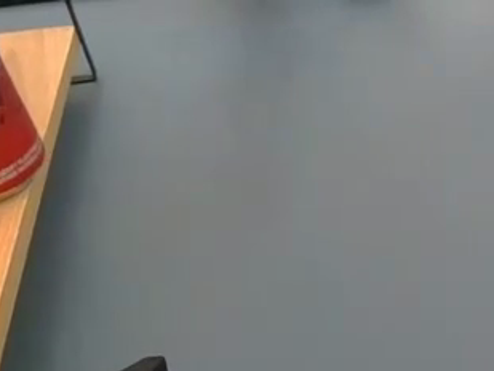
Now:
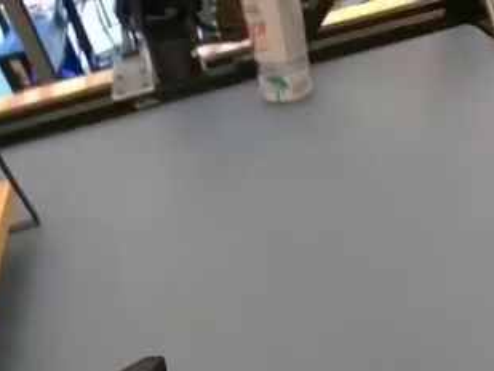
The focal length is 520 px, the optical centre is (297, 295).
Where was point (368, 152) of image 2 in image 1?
[452, 62]
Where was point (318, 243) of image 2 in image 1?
[398, 142]
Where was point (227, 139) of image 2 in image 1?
[302, 27]
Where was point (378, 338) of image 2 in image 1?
[457, 239]
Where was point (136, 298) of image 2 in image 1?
[206, 166]
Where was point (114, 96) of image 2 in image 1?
out of view
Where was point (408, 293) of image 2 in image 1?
[489, 202]
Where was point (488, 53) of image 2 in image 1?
out of view
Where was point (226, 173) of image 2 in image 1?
[300, 60]
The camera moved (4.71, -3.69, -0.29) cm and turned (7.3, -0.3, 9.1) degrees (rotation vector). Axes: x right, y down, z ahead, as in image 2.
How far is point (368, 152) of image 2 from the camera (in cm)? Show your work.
Same point in image 1: (452, 62)
Lens distortion: small
Without the rotation = (452, 62) rotated by (-7.3, 0.3, -9.1) degrees = (415, 117)
Parallax in x = 415 - 368 = 47 px
Pixels from centre = 415 - 297 = 118 px
Depth = (focal length × move right - pixels from centre × move ahead) / parallax = (520 × 4.71 - 118 × (-0.29)) / 47 = (2449.2 - (-34.22)) / 47 = 2483.42 / 47 = 52.8 cm
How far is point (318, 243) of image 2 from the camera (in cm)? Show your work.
Same point in image 1: (398, 142)
Lens distortion: small
Without the rotation = (398, 142) rotated by (-7.3, 0.3, -9.1) degrees = (378, 198)
Parallax in x = 378 - 318 = 60 px
Pixels from centre = 378 - 297 = 81 px
Depth = (focal length × move right - pixels from centre × move ahead) / parallax = (520 × 4.71 - 81 × (-0.29)) / 60 = (2449.2 - (-23.49)) / 60 = 2472.69 / 60 = 41.2 cm
